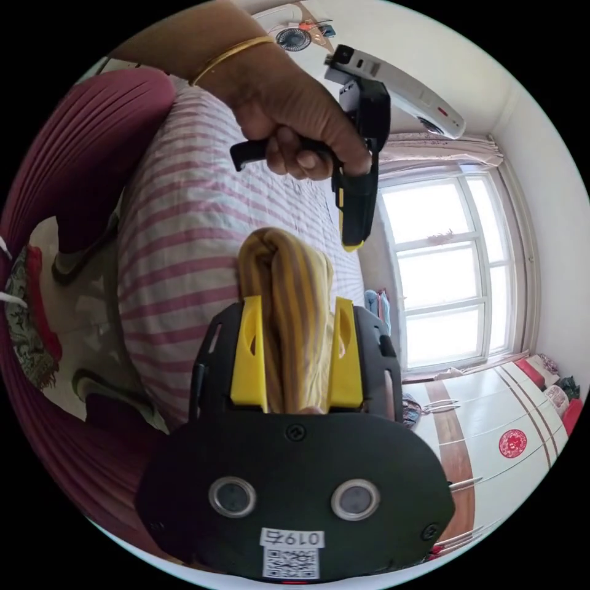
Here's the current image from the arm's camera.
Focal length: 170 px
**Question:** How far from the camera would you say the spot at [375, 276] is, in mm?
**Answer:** Depth: 2538mm.

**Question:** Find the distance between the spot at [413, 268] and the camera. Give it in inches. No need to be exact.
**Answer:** It's about 95in away.

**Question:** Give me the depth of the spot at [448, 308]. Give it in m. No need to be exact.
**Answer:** 2.18m, roughly.

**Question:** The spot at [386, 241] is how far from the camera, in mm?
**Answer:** I'd estimate 2399mm.

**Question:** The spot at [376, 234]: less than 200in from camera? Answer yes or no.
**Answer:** Yes

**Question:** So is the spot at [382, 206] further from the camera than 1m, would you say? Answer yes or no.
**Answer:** Yes

